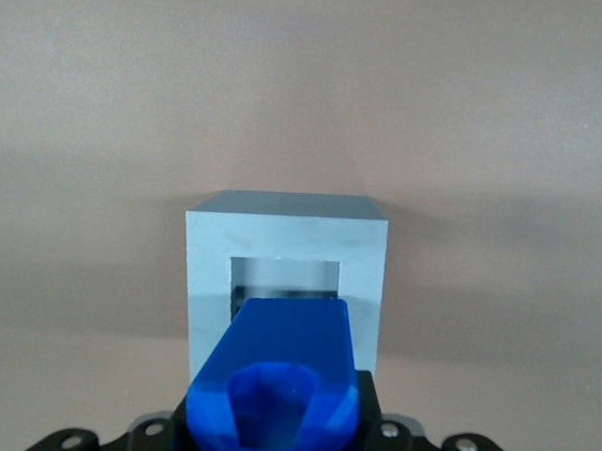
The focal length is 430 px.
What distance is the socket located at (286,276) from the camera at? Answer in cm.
20.7cm
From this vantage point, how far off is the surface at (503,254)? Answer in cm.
26.9cm
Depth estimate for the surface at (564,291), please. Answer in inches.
10.7in
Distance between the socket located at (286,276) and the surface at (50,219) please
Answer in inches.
6.6in
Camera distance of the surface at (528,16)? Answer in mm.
241mm
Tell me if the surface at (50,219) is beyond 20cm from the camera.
yes
